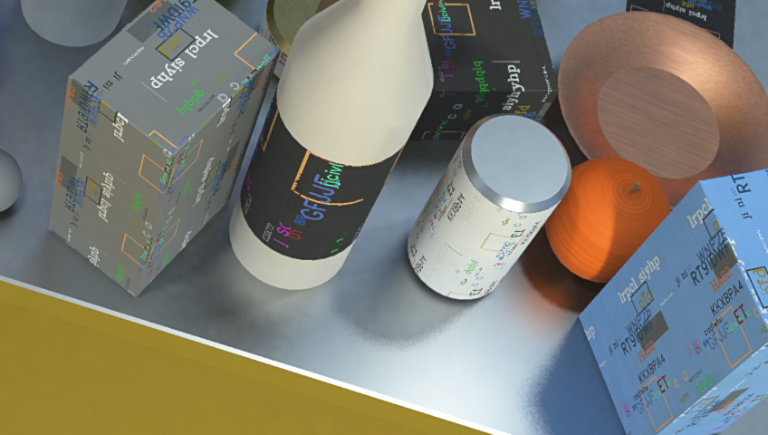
What's the camera depth reading for the box at pixel x=157, y=135? (in cm) Answer: 71.5cm
What's the camera depth reading for the plate at pixel x=663, y=100? (in cm) Answer: 102.5cm
What's the camera depth reading for the can at pixel x=488, y=205? (in cm) Answer: 80.8cm
What's the camera depth reading for point x=644, y=423? (in cm) Answer: 86.8cm
What's the camera depth reading for point x=213, y=153? (in cm) Answer: 78.1cm
What's the camera depth reading for point x=410, y=40? (in cm) Answer: 69.9cm
I need to know which is nearer the camera, point x=334, y=315 or point x=605, y=53. Answer: point x=334, y=315
Camera-to-point x=10, y=150 range? (in cm) Answer: 87.5cm
